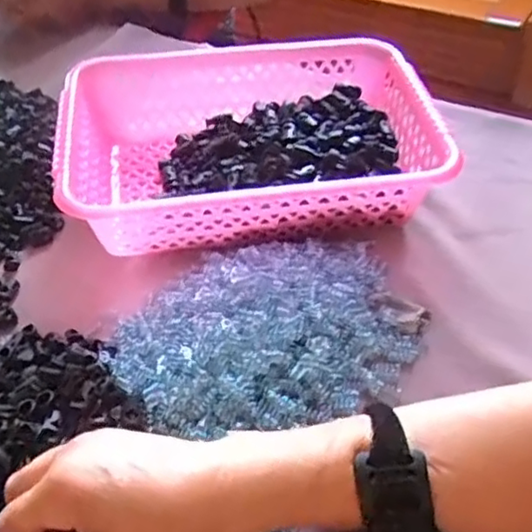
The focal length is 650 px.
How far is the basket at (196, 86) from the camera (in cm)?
56.9
